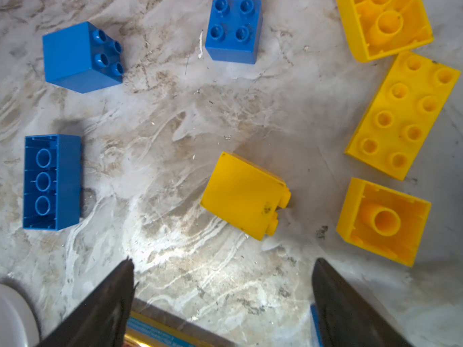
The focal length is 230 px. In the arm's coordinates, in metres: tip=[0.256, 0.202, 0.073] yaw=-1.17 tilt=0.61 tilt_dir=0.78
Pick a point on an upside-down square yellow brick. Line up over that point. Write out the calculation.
Upside-down square yellow brick: pixel (382, 221)
Going straight down, the gripper lands at: (243, 231)
Error right in the picture ≈ 0.077 m
Error up in the picture ≈ 0.013 m
Picture right, in the arm's axes = (cos(yaw), sin(yaw)) = (cos(-1.17), sin(-1.17)) = (0.390, -0.921)
Picture up, in the arm's axes = (-sin(yaw), cos(yaw)) = (0.921, 0.390)
Move = error right × picture right + error up × picture up = 0.077 × (0.390, -0.921) + 0.013 × (0.921, 0.390) = (0.042, -0.066) m
Target = tip + move = (0.256, 0.202) + (0.042, -0.066) = (0.298, 0.136) m
Distance to move = √(0.042² + (-0.066)²) = 0.078 m
Already lined up (within 0.02 m)? 0.078 ≥ 0.02, so no
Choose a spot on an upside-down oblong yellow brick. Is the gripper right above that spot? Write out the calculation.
Upside-down oblong yellow brick: pixel (382, 2)
Going straight down, the gripper lands at: (243, 231)
Error right in the picture ≈ 0.084 m
Error up in the picture ≈ 0.125 m
Picture right, in the arm's axes = (cos(yaw), sin(yaw)) = (cos(-1.17), sin(-1.17)) = (0.390, -0.921)
Picture up, in the arm's axes = (-sin(yaw), cos(yaw)) = (0.921, 0.390)
Move = error right × picture right + error up × picture up = 0.084 × (0.390, -0.921) + 0.125 × (0.921, 0.390) = (0.148, -0.029) m
Target = tip + move = (0.256, 0.202) + (0.148, -0.029) = (0.404, 0.173) m
Distance to move = √(0.148² + (-0.029)²) = 0.151 m
Lined up (within 0.02 m)? 0.151 ≥ 0.02, so no
